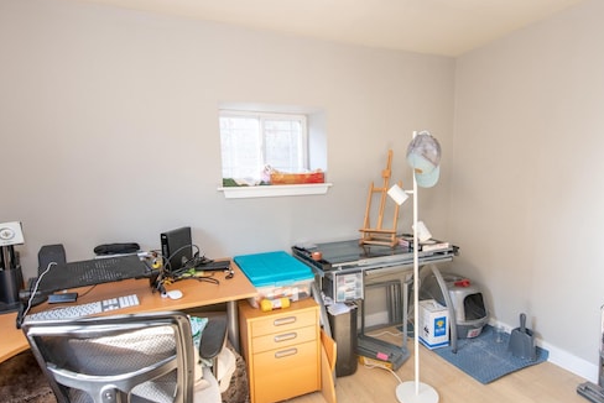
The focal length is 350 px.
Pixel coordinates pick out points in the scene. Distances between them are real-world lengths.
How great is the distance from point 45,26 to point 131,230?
119cm

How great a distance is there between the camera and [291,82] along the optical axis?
250 cm

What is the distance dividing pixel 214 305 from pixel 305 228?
86cm

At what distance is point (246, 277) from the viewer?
1975 millimetres

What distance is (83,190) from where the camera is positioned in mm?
2017

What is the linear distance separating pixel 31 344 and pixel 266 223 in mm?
1645

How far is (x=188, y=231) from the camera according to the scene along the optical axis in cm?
216

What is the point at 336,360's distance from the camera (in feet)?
6.93

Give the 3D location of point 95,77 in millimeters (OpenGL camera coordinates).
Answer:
(-1190, 711, -2021)

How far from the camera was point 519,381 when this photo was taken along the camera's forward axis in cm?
215

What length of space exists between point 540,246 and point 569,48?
1271 millimetres

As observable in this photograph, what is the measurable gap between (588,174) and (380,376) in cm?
180

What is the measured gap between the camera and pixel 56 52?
1.94 metres

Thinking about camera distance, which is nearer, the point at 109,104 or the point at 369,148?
the point at 109,104

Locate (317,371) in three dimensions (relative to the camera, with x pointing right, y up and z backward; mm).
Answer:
(91, -1025, -2011)

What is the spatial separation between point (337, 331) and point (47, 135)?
206 centimetres

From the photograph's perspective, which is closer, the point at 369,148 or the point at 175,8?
the point at 175,8

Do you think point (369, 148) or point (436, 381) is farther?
point (369, 148)

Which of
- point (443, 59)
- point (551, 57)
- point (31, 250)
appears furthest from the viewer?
point (443, 59)

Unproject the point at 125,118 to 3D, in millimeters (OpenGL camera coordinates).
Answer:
(-1061, 495, -2092)

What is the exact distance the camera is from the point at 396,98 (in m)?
2.86

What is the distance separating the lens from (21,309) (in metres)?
1.43

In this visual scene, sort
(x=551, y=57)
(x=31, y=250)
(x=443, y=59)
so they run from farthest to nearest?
(x=443, y=59), (x=551, y=57), (x=31, y=250)
